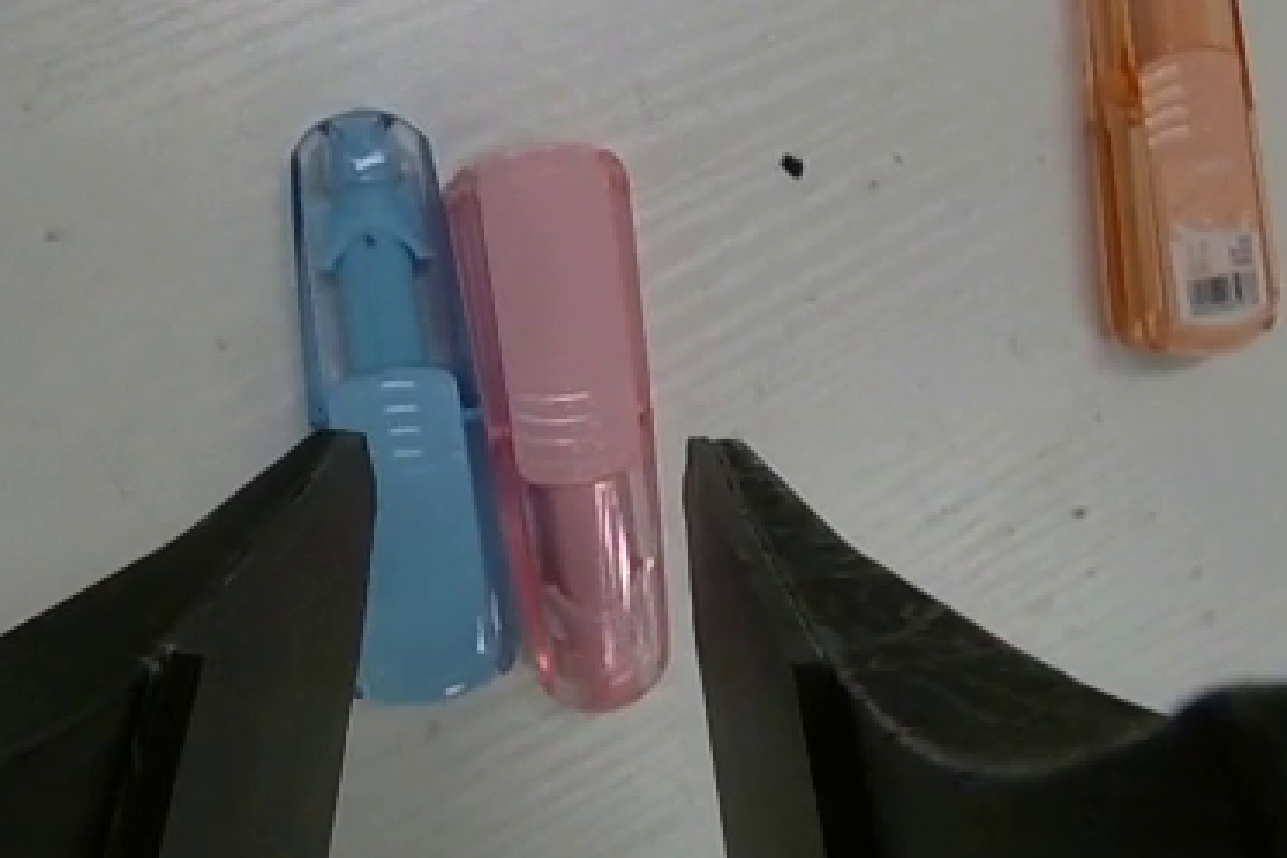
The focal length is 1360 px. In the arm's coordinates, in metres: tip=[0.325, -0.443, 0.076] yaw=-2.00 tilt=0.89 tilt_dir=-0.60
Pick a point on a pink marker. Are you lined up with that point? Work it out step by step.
Pink marker: pixel (541, 212)
Where the gripper would land, going straight down: (471, 427)
Error right in the image ≈ 0.010 m
Error up in the image ≈ 0.030 m
Image right, in the arm's axes = (cos(yaw), sin(yaw)) = (cos(-2.00), sin(-2.00)) = (-0.416, -0.909)
Image up, in the arm's axes = (-sin(yaw), cos(yaw)) = (0.909, -0.416)
Move = error right · image right + error up · image up = 0.010 · (-0.416, -0.909) + 0.030 · (0.909, -0.416) = (0.023, -0.022) m
Goal = tip + move = (0.325, -0.443) + (0.023, -0.022) = (0.348, -0.465) m
Length of the move = √(0.023² + (-0.022)²) = 0.032 m
Lined up (within 0.02 m)? 0.032 ≥ 0.02, so no
